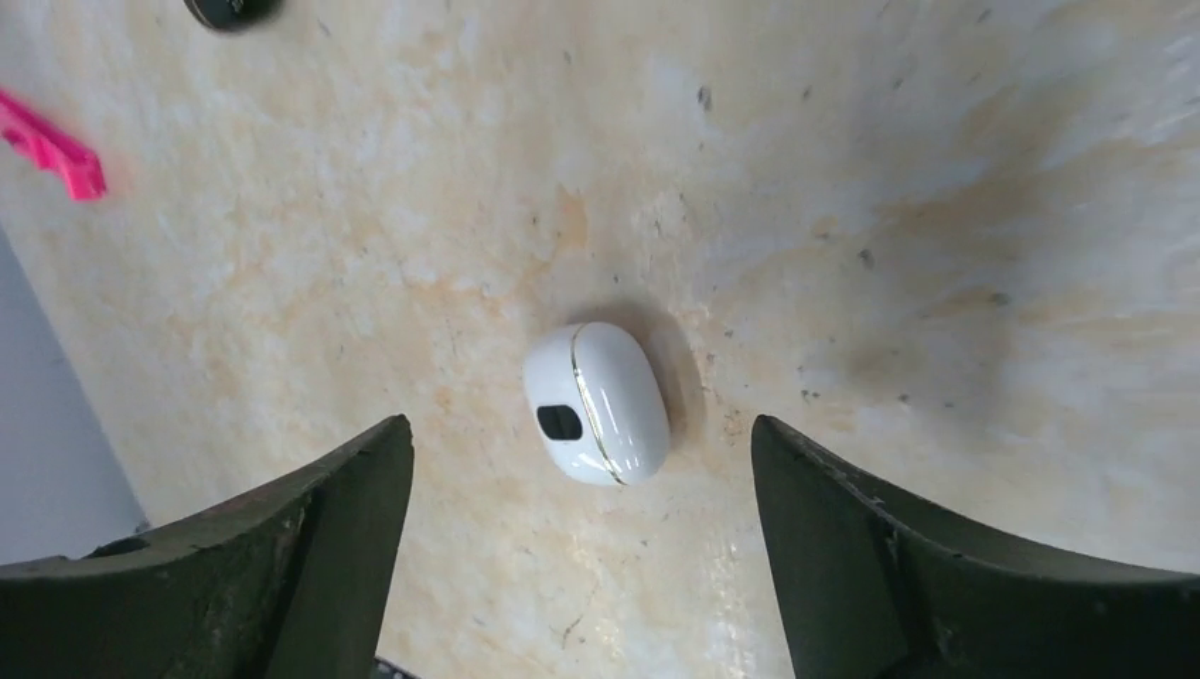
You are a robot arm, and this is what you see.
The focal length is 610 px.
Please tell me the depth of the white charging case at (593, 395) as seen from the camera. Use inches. The white charging case at (593, 395) is at a depth of 7.1 inches.
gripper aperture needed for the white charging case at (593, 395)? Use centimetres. The physical width of the white charging case at (593, 395) comes out to 4.0 centimetres.
